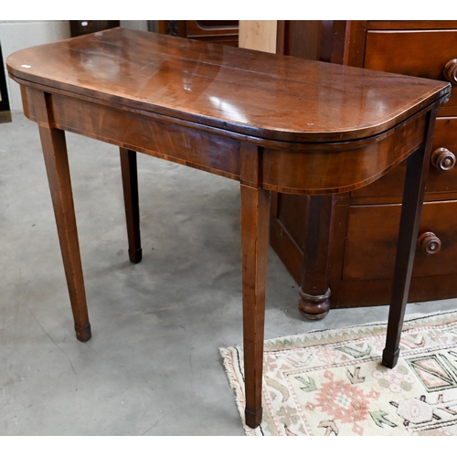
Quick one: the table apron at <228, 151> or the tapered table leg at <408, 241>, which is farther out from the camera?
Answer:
The tapered table leg
